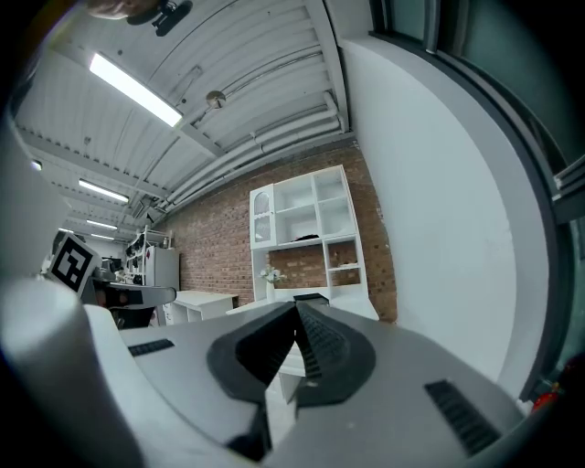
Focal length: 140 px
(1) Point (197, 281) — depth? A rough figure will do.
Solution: About 2.0 m
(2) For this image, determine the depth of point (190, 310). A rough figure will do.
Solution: About 1.3 m
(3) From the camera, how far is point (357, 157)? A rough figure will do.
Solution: About 1.4 m
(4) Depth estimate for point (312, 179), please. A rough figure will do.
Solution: About 1.2 m
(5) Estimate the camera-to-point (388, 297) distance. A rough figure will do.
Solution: About 1.1 m
